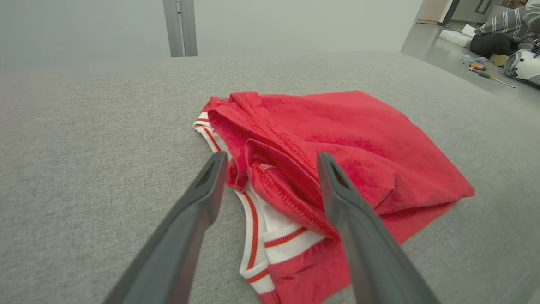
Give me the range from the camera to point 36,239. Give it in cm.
13.3 cm
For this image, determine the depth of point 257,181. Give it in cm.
14.0 cm
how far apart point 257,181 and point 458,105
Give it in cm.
40.2 cm
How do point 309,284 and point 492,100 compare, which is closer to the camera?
point 309,284
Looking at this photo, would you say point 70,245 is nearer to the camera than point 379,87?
yes
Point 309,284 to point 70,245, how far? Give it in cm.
15.0 cm
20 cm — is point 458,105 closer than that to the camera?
no
